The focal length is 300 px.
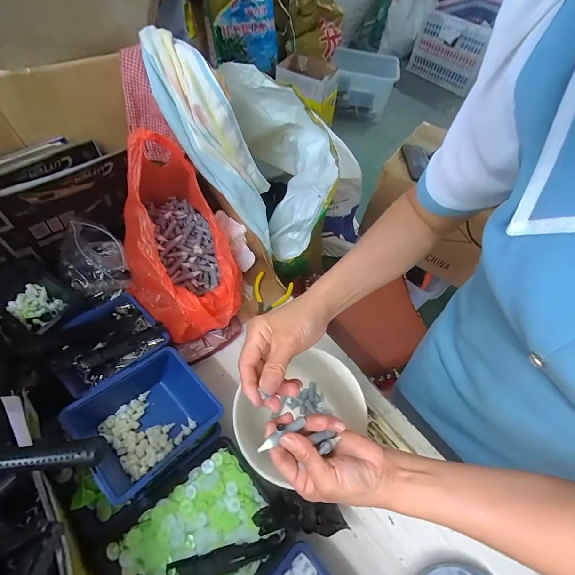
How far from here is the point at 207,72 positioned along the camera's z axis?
0.407 m

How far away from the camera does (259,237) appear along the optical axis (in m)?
0.547

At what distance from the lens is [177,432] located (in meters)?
0.395

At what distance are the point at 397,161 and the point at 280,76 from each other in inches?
39.95

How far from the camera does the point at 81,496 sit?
1.040 ft

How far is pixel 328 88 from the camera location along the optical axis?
1.630 metres

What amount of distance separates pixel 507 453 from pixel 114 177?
0.691 m

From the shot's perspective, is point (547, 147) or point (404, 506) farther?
point (404, 506)

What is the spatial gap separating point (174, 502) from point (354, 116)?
236.5 cm

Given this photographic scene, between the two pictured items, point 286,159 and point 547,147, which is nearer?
point 547,147

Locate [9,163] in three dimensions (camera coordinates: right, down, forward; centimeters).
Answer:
(-37.4, -16.7, 40.8)

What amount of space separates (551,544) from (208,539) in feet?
1.059

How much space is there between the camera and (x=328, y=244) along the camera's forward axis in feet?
4.373

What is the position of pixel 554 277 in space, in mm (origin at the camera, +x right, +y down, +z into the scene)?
(180, -7, 205)

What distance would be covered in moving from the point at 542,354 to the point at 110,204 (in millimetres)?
596

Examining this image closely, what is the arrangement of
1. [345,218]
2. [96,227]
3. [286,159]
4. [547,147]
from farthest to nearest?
[345,218], [286,159], [96,227], [547,147]

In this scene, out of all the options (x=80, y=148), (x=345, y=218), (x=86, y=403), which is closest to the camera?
(x=86, y=403)

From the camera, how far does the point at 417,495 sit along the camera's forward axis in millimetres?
259

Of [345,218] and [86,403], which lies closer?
[86,403]

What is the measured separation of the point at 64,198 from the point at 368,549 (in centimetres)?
62.9

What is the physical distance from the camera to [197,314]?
0.425 m

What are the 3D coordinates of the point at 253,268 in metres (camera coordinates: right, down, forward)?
(-0.066, -0.036, 0.587)

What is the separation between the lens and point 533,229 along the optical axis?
0.204m
